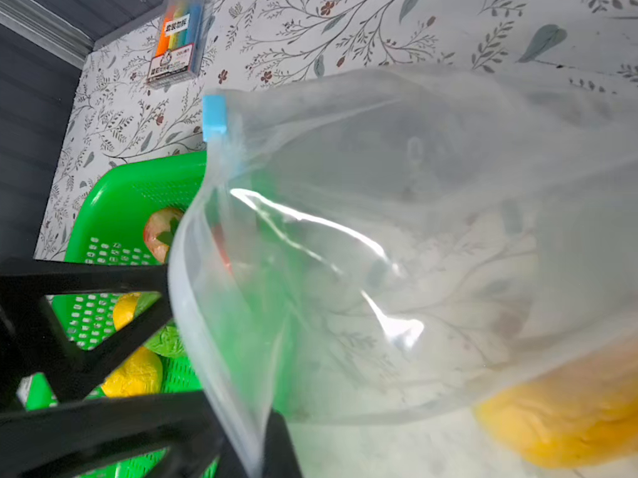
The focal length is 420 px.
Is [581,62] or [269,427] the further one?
[581,62]

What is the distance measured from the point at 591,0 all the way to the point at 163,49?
47.6 cm

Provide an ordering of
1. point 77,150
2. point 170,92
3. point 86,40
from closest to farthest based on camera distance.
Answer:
point 170,92
point 77,150
point 86,40

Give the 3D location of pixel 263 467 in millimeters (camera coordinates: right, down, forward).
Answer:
(-11, 38, 78)

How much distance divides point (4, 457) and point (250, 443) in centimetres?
5.1

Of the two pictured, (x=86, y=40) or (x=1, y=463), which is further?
(x=86, y=40)

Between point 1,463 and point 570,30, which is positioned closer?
point 1,463

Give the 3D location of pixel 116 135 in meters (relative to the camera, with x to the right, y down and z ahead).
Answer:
(-0.307, -0.147, 0.592)

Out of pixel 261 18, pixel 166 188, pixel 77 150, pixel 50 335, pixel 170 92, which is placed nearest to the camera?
pixel 50 335

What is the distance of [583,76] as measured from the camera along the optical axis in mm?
291

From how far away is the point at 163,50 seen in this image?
545mm

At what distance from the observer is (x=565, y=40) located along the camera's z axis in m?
0.30

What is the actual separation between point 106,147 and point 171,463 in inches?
23.71

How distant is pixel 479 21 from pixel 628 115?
0.407 feet

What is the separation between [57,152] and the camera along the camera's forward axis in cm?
72.1

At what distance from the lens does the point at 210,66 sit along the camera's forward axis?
50.5 cm

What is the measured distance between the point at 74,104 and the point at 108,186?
419mm

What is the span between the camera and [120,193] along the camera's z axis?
0.40 meters

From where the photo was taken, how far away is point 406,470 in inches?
11.75

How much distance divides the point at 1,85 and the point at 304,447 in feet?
2.39

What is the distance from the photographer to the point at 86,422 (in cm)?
9.3

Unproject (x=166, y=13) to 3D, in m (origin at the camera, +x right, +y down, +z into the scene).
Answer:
(-0.221, -0.305, 0.559)

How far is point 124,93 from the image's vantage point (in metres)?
0.61
